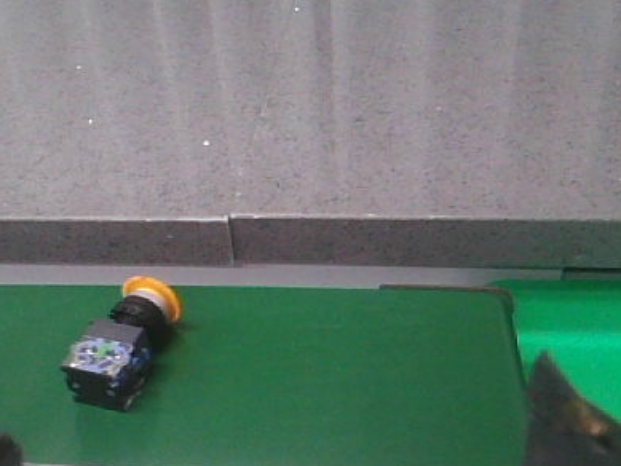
Please tell me the depth of the surface at <419, 50> as seen from the camera. 76.3 centimetres from the camera.
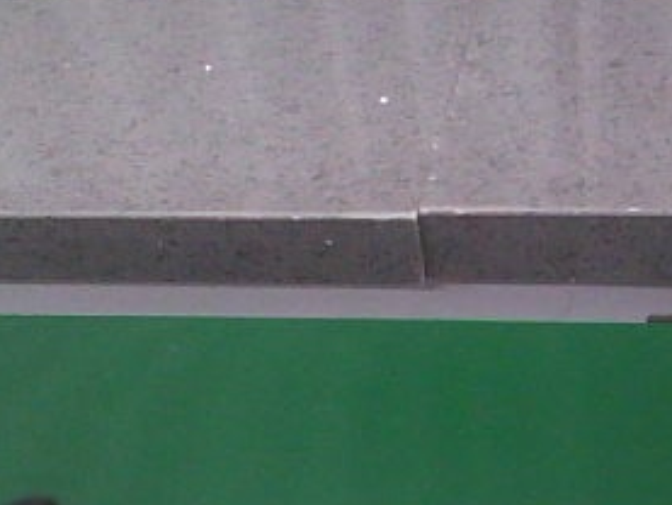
Please tell me the depth of the surface at <372, 498> as seen from the camera. 42.9 centimetres from the camera.
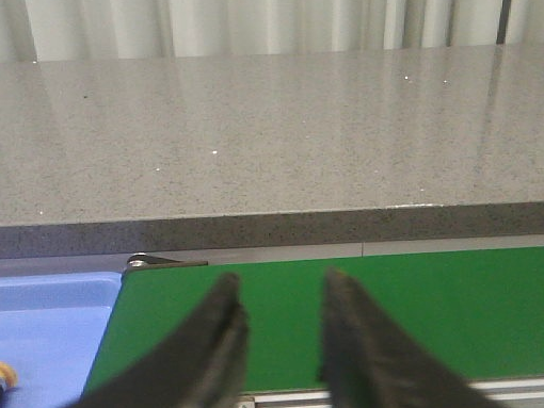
Please tell me the depth of the surface at <209, 294> as seen from the camera. 11.3 centimetres from the camera.
